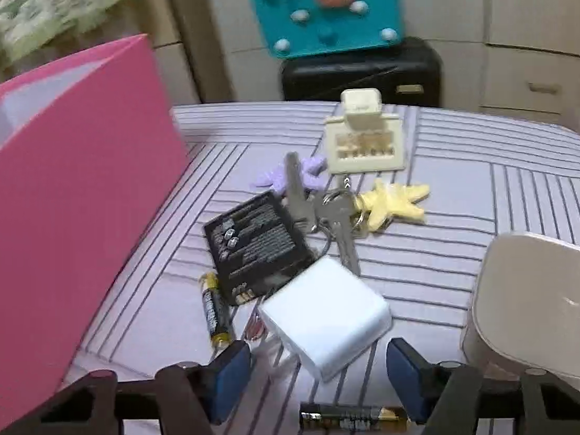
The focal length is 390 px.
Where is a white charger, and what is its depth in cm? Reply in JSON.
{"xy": [327, 336], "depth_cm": 15.7}
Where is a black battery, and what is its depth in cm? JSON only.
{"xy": [258, 249], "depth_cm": 20.5}
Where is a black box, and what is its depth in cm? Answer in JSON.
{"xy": [406, 71], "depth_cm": 72.5}
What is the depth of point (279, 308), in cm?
16.9
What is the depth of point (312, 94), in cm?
78.9
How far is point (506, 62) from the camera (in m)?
0.851
